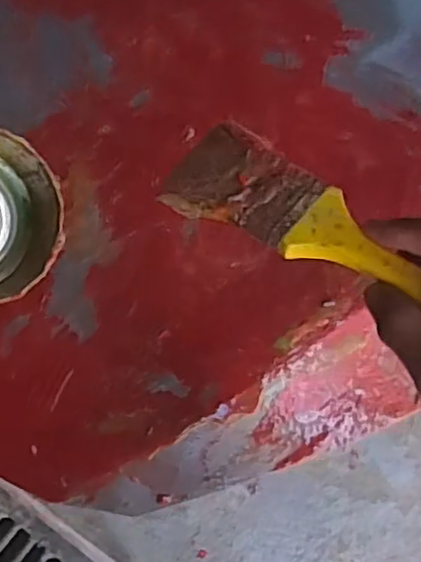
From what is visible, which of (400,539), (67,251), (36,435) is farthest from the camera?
(400,539)

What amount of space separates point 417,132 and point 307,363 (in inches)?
10.20

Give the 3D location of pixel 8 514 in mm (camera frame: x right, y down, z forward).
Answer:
(-444, 515, 1297)

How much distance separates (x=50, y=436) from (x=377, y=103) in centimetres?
43.1

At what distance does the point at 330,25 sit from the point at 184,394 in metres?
0.42

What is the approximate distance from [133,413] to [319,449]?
16.0cm

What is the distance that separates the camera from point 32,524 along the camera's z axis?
1.28 meters

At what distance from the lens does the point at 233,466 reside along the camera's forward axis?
0.49 metres

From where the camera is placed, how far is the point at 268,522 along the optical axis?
133.3 cm

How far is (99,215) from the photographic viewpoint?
20.92 inches

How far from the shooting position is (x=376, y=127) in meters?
0.62

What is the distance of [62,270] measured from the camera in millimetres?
510

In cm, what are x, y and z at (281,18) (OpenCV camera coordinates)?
(6.8, -26.0, 68.0)

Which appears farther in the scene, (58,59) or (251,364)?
(58,59)

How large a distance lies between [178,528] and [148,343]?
3.123ft

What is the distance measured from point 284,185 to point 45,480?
0.920ft

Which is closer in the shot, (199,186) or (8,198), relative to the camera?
(199,186)

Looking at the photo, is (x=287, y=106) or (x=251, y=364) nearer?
(x=251, y=364)

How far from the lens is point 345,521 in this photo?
136.9cm

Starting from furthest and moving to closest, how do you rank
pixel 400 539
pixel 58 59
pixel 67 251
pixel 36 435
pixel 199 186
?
pixel 400 539 > pixel 58 59 > pixel 67 251 > pixel 36 435 > pixel 199 186

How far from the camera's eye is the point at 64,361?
479 millimetres

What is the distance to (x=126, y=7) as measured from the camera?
646 mm

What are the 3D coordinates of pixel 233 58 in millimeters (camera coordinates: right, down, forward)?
(19, -211, 641)
